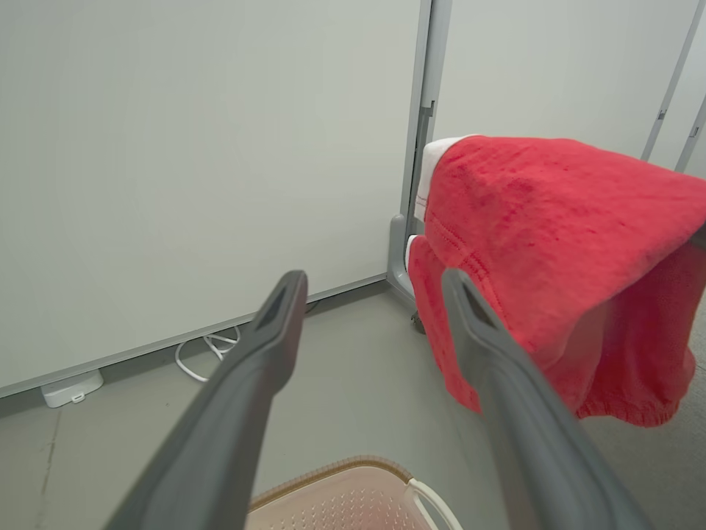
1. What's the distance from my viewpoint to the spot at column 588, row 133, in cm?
106.0 centimeters
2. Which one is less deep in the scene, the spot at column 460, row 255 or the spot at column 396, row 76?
The spot at column 460, row 255
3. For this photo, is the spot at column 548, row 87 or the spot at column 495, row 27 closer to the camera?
The spot at column 495, row 27
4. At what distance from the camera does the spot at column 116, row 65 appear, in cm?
50.4 centimeters
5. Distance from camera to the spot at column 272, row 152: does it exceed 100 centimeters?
No
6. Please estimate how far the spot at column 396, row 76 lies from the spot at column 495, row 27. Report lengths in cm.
27.2 centimeters
